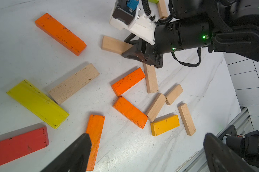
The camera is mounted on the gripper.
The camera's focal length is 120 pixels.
Prompt: how far do the fingers have to go forward to get to the orange block seen at 95,130
A. 39.7 cm B. 24.7 cm C. 9.6 cm D. 15.4 cm
Response: C

Prompt: Figure out whether the orange block seen at 95,130 lies left or right of the hand.
A. right B. left
Response: B

